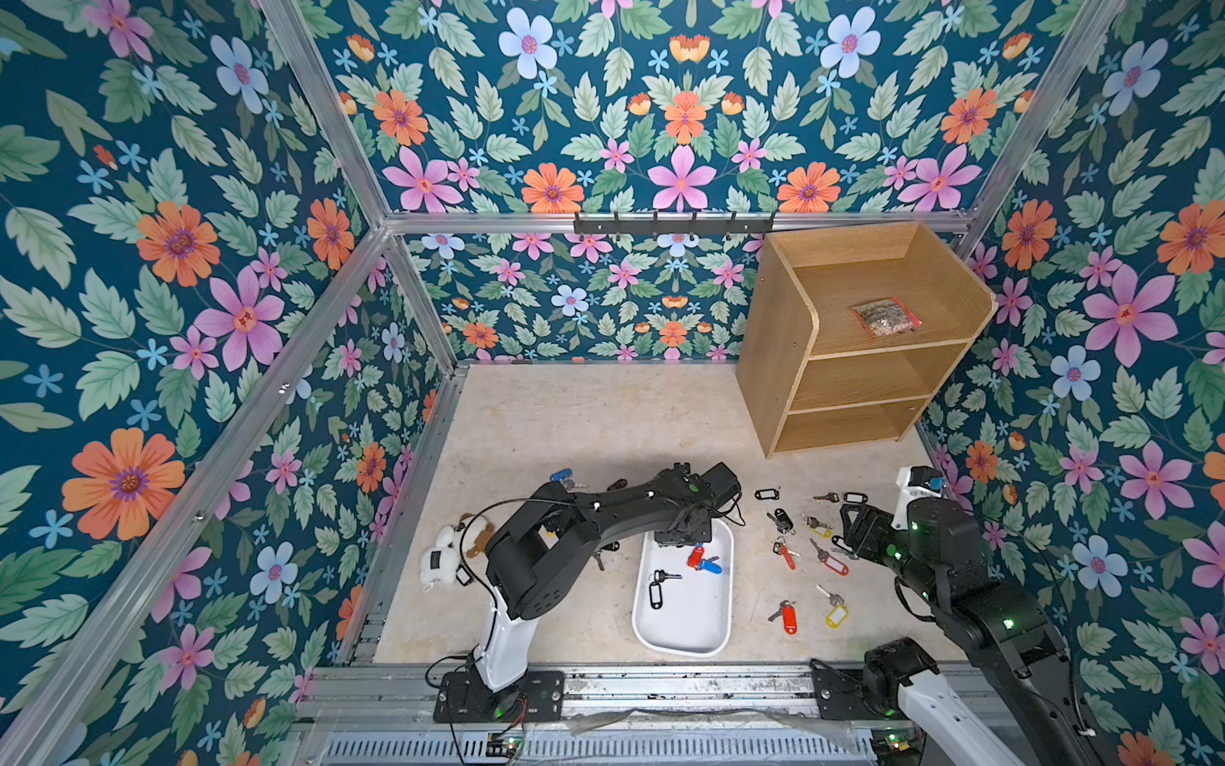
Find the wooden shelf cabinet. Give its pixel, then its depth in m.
(808, 370), 0.823 m
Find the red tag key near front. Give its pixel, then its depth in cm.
(786, 606), 84.3 cm
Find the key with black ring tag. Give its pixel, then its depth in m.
(783, 524), 0.938 m
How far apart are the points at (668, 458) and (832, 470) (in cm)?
36.0
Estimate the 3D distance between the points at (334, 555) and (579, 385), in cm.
61.1
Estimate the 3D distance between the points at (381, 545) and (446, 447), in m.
0.23
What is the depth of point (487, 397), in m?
1.17
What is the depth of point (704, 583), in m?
0.87
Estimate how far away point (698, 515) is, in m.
0.68
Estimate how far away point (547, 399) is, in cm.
115.8
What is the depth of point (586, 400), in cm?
115.4
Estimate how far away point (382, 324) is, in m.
0.99
